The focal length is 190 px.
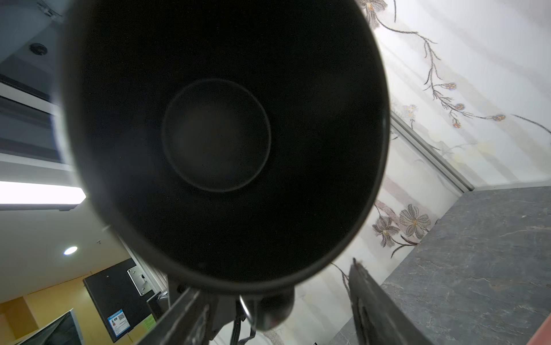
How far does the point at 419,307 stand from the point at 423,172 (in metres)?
0.439

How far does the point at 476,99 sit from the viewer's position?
0.493 meters

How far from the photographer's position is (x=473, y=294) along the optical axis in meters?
0.389

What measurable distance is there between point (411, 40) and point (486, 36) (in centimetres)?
15.6

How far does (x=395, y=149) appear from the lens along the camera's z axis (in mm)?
748

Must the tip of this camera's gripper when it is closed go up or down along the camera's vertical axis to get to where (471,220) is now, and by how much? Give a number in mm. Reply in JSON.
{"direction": "down", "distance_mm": 92}

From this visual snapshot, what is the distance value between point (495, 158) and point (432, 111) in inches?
7.92

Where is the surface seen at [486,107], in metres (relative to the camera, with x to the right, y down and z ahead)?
(0.513, -0.136, 0.488)

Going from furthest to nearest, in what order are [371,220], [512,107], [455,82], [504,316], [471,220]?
[371,220], [471,220], [455,82], [512,107], [504,316]

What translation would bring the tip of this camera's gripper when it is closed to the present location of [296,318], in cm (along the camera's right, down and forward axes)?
(4.8, 44.6, 57.9)

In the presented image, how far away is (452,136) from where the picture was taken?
0.615 m

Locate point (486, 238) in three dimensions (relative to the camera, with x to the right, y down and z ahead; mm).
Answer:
(485, 163, 462)

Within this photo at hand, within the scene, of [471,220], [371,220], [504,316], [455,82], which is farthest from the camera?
[371,220]

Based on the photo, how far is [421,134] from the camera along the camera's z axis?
708mm

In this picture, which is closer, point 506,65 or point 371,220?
point 506,65

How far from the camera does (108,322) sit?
65.5cm

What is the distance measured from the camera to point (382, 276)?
67.6cm

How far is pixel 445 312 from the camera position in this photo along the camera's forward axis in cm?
40.6

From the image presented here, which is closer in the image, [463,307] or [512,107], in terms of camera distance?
[463,307]

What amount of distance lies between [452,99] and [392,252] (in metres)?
0.492

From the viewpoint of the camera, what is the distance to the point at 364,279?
8.4 centimetres

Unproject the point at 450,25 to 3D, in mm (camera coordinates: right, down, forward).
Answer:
(377, -296, 437)

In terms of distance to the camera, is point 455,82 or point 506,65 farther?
point 455,82

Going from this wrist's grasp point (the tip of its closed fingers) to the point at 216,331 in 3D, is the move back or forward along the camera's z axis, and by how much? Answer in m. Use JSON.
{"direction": "forward", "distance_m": 0.043}

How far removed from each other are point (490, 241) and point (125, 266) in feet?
3.903

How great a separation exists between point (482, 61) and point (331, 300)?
2.471 ft

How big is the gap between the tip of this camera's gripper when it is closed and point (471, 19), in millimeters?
601
